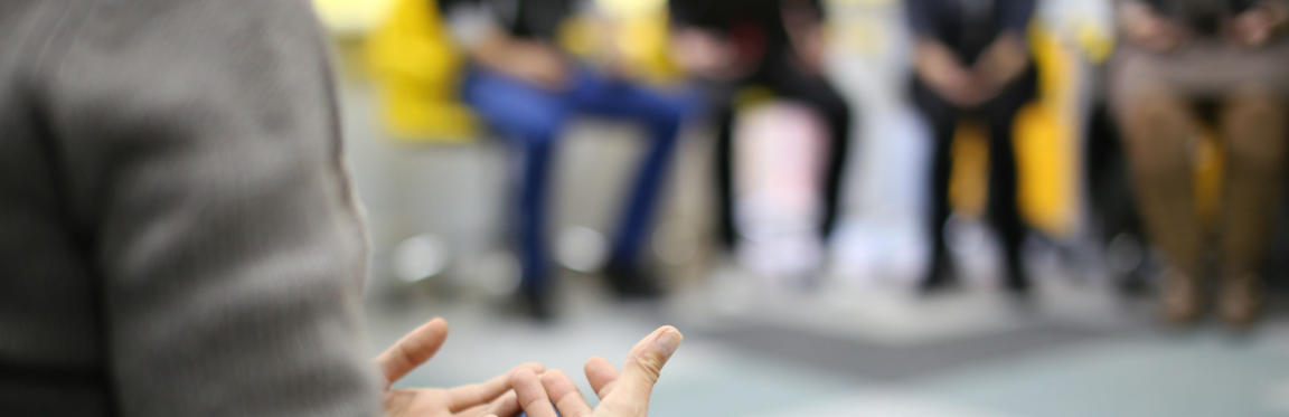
Input: For this photo, is the blue jeans at x=547, y=128 or the spot at x=1093, y=177 closer to the camera?
Output: The blue jeans at x=547, y=128.
Input: Less than 4 ft from the camera: is that where the spot at x=58, y=65 is? Reply YES or NO.
Output: YES.
Input: Given 4 ft, is the spot at x=1140, y=264 nearer the camera than that? Reply YES or NO.
Output: NO.
Input: What's the z-distance of the spot at x=274, y=59 from the camera? Round it.
Output: 3 ft.
Input: Tell me the distance between the spot at x=1093, y=177 and the blue jeans at x=547, y=128. Round it.
Output: 6 ft.
